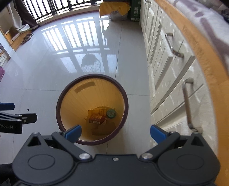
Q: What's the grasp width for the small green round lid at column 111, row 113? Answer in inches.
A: 2.1 inches
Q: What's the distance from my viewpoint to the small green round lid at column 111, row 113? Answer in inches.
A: 22.2 inches
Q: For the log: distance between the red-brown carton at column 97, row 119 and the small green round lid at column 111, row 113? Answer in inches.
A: 3.8 inches
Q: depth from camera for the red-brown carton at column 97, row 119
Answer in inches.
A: 19.5 inches
